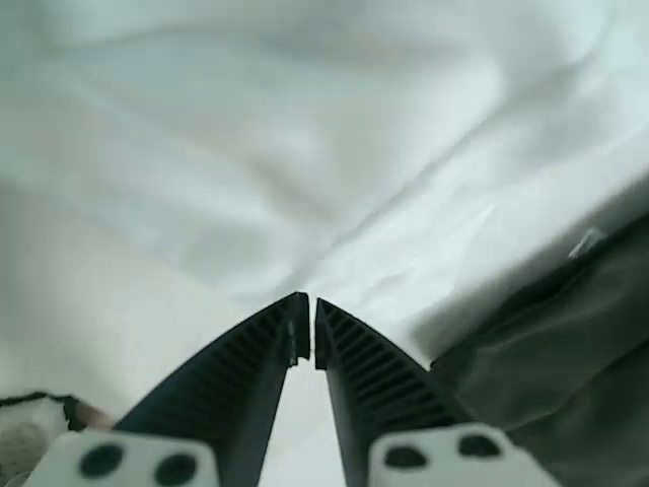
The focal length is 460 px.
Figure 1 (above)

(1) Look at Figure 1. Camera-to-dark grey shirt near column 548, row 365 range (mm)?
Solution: 172 millimeters.
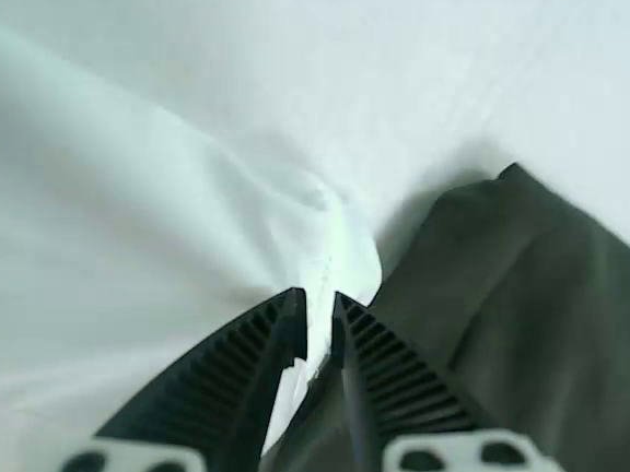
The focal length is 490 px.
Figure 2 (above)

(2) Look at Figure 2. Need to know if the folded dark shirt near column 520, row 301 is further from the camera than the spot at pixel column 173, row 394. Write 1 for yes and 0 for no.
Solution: 1
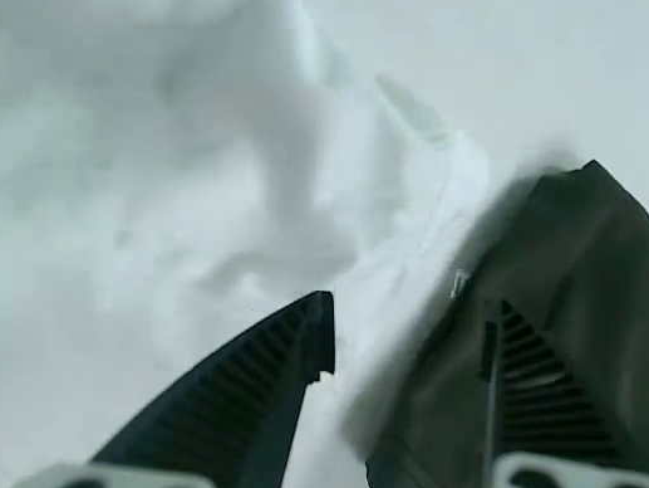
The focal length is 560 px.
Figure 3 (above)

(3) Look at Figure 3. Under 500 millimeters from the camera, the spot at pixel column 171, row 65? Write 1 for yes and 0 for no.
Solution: 1
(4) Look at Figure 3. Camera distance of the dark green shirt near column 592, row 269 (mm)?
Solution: 245 millimeters.
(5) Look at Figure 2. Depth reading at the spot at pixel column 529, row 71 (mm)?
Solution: 174 millimeters.
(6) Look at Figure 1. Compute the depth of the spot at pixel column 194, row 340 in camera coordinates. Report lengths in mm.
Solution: 209 millimeters.
